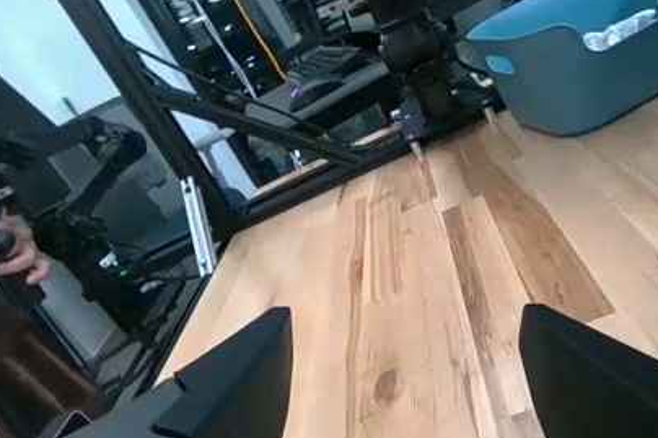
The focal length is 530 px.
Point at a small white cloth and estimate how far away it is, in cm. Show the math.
Location: (600, 41)
Opposite edges: (587, 45), (655, 17)
Apparent span = sqrt((655 - 587)**2 + (45 - 17)**2) = 74 px
Real span ~ 7.1 cm
Distance from the camera = focal length * real span / apparent span = 530 * 7.1 / 74 = 50.9 cm
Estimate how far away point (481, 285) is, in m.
0.40
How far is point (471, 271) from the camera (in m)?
0.43
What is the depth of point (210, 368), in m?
0.07
